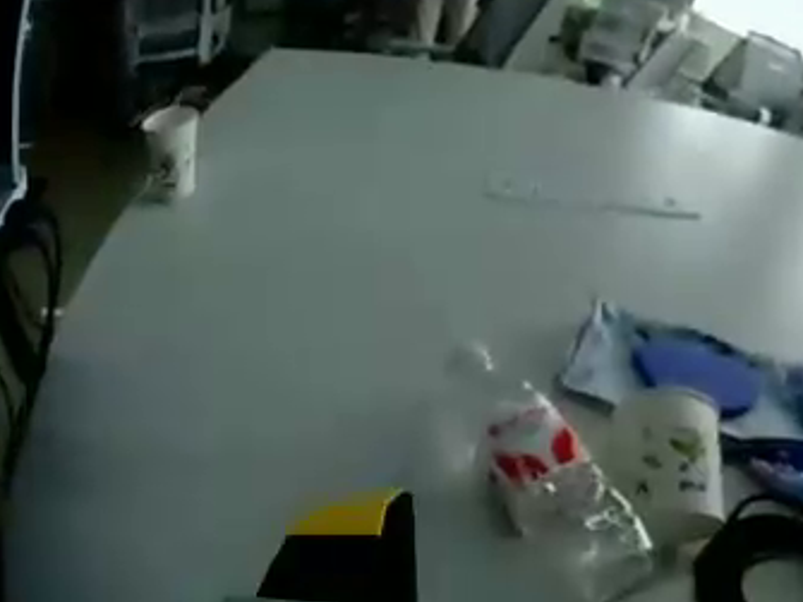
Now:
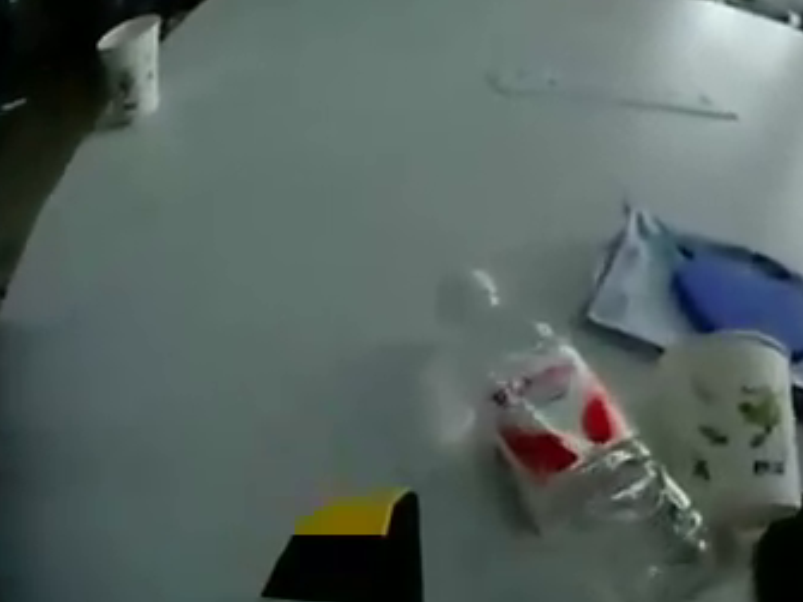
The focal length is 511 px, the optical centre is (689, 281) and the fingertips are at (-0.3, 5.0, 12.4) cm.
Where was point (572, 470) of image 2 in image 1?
[544, 480]
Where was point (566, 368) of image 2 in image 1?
[541, 410]
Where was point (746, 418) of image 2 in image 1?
[676, 450]
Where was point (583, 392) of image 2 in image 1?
[553, 427]
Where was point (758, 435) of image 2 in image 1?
[684, 462]
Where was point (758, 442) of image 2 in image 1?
[684, 467]
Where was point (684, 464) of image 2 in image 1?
[630, 483]
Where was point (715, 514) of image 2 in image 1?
[657, 525]
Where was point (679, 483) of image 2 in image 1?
[626, 496]
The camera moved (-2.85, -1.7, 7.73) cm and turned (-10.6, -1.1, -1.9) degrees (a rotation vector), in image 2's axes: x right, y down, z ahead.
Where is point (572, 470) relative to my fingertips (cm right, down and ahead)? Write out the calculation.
Match in image 1: (544, 480)
Lens distortion: too large to triangulate
Depth ≈ 17.5 cm
Right of the camera ≈ -4.3 cm
Down from the camera ≈ 6.9 cm
Offset = (right, down, depth) − fingertips = (-4.3, 6.9, 17.5) − (-0.3, 5.0, 12.4) = (-4.0, 1.9, 5.1) cm
Between the fingers? no
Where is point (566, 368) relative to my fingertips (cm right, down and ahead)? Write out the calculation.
Match in image 1: (541, 410)
Lens distortion: too large to triangulate
Depth ≈ 20.0 cm
Right of the camera ≈ -5.0 cm
Down from the camera ≈ 3.5 cm
Offset = (right, down, depth) − fingertips = (-5.0, 3.5, 20.0) − (-0.3, 5.0, 12.4) = (-4.7, -1.5, 7.6) cm
Between the fingers? no
